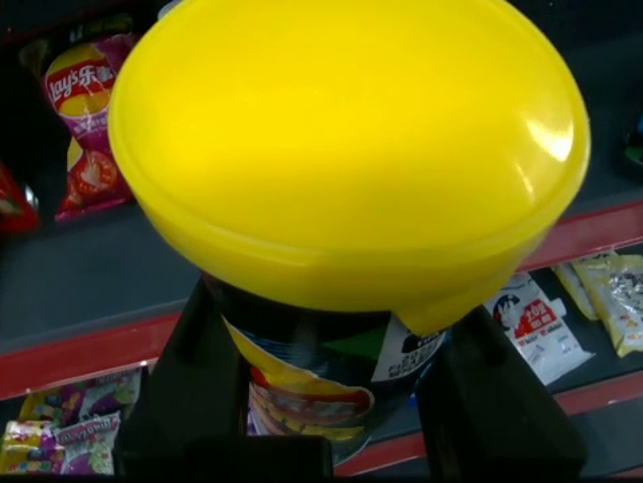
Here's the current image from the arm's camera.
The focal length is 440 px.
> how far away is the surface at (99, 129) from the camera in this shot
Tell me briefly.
Roughly 41.3 centimeters from the viewpoint.
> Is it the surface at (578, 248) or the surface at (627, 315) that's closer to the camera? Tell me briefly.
Closer: the surface at (578, 248)
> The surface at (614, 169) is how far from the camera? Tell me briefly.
Roughly 40.7 centimeters from the viewpoint.
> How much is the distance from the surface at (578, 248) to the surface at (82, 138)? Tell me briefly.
Best guess: 46.9 centimeters.
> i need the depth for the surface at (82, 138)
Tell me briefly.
It's 41.9 centimeters away.
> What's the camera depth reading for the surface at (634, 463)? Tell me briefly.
Roughly 97.7 centimeters from the viewpoint.
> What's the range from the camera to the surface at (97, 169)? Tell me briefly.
About 42.5 centimeters.
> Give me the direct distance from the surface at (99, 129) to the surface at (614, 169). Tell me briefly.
About 48.5 centimeters, straight-line.
